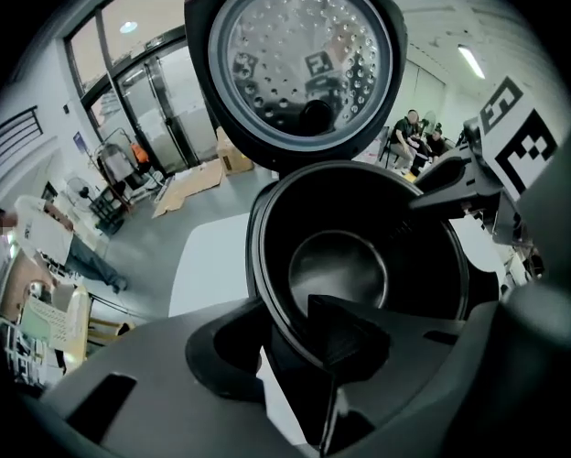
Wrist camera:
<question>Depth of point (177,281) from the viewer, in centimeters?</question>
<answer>30.5 cm</answer>
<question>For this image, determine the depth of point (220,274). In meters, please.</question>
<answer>0.314 m</answer>
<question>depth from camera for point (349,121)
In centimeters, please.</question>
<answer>16.3 cm</answer>
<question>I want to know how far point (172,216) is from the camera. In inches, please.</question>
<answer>66.1 in</answer>
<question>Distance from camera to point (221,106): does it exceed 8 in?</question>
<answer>no</answer>
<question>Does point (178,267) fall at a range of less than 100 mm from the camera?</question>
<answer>no</answer>
